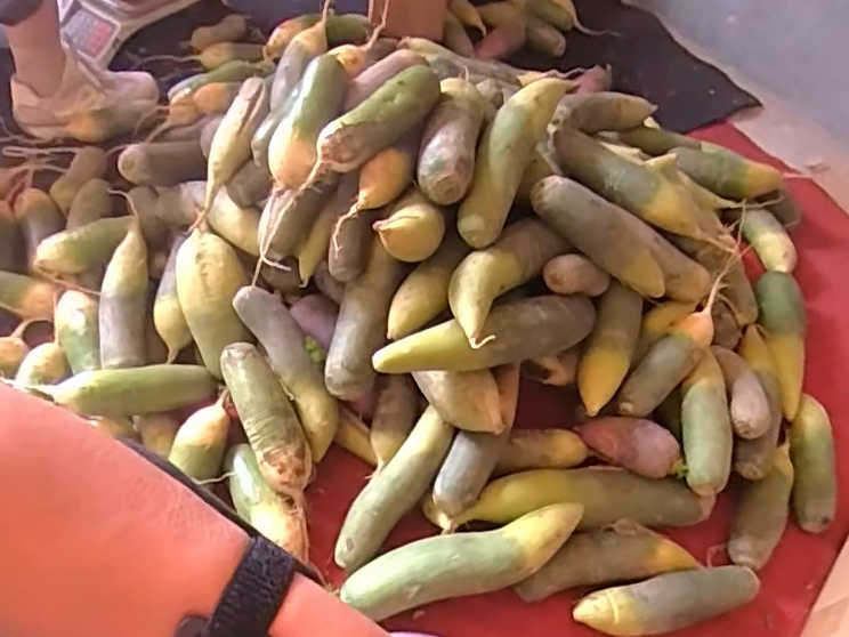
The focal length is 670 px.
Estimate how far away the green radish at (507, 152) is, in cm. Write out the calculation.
Edges: (547, 77), (466, 243)
True size ~ 21.7 cm
Size in pixels = sqrt((547 - 466)**2 + (243 - 77)**2) = 185 px
Distance from the camera = focal length * true size / size in pixels = 670 * 21.7 / 185 = 78.6 cm
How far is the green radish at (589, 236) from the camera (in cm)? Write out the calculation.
Edges: (534, 186), (665, 289)
True size ~ 19.7 cm
Size in pixels = sqrt((665 - 534)**2 + (289 - 186)**2) = 167 px
Distance from the camera = focal length * true size / size in pixels = 670 * 19.7 / 167 = 79.0 cm
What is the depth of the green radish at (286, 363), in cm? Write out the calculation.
Edges: (246, 286), (330, 446)
True size ~ 21.6 cm
Size in pixels = sqrt((330 - 246)**2 + (446 - 286)**2) = 181 px
Distance from the camera = focal length * true size / size in pixels = 670 * 21.6 / 181 = 80.0 cm
